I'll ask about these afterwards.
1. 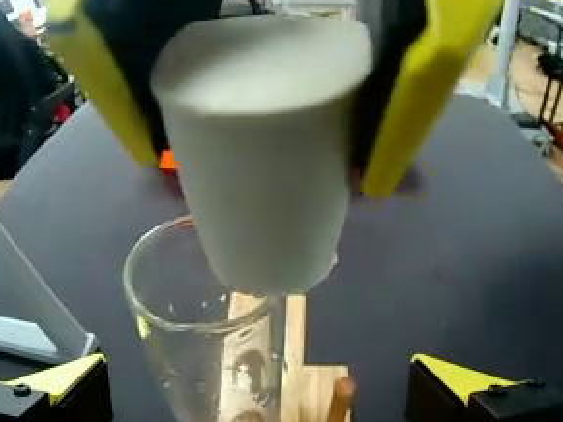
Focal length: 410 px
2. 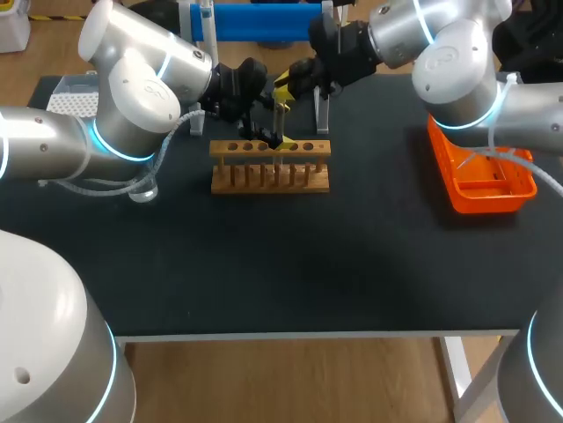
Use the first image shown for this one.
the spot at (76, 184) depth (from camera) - 43.4 centimeters
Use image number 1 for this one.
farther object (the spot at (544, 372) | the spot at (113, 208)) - the spot at (113, 208)
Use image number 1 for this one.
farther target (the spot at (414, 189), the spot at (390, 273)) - the spot at (414, 189)
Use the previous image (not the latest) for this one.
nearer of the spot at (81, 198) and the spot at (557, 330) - the spot at (557, 330)
